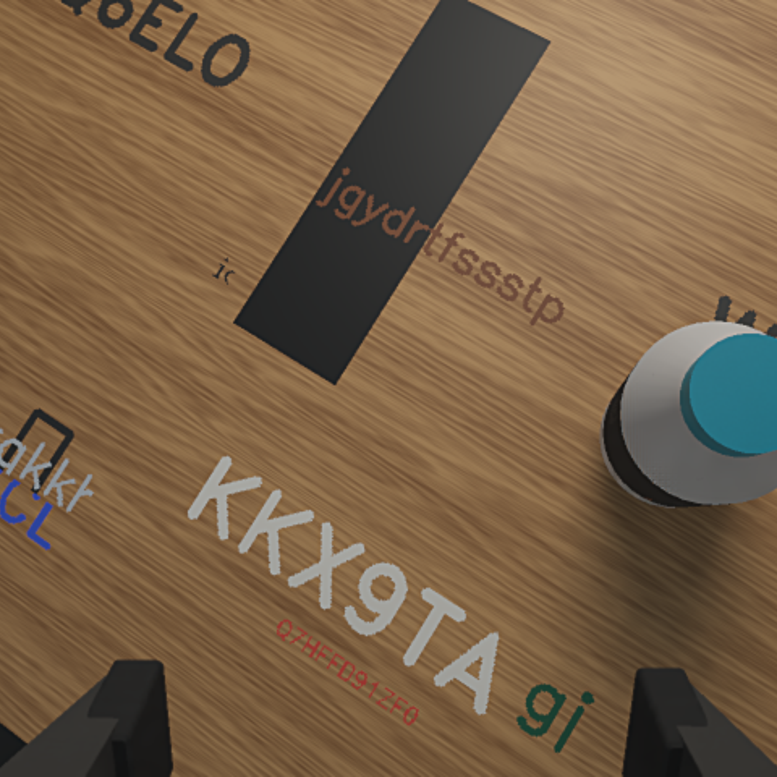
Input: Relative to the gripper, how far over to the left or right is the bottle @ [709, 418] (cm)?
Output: right by 7.5 centimetres
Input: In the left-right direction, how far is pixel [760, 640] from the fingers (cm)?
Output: right by 12.8 centimetres
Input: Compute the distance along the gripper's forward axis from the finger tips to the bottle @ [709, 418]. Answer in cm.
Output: ~9.5 centimetres
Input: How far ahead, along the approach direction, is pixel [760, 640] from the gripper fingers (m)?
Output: ~0.159 metres
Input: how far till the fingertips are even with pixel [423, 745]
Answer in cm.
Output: ~15.4 centimetres
